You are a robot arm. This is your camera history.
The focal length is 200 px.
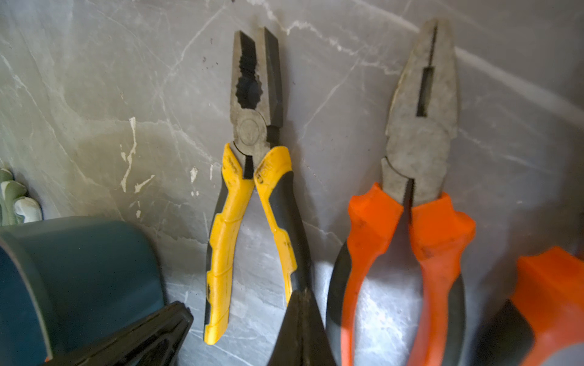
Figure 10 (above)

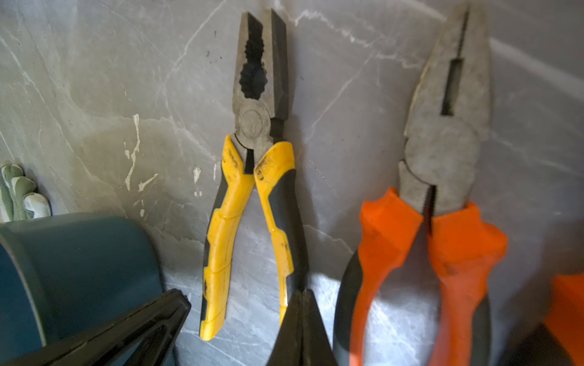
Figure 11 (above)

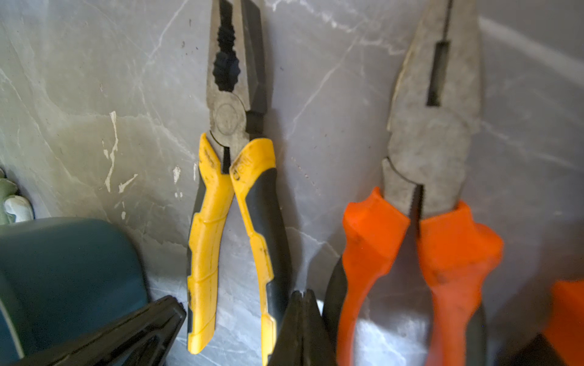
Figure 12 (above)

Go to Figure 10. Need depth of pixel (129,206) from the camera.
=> 6.9 in
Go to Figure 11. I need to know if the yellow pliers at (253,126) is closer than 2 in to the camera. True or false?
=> false
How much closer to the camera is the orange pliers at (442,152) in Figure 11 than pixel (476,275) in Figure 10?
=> 0.9 in
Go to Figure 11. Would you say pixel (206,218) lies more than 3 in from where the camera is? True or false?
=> true
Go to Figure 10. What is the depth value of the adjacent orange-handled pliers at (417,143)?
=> 3.0 in
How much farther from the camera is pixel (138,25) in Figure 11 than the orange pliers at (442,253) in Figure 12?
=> 3.3 in
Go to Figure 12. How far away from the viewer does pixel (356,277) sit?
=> 2.8 in
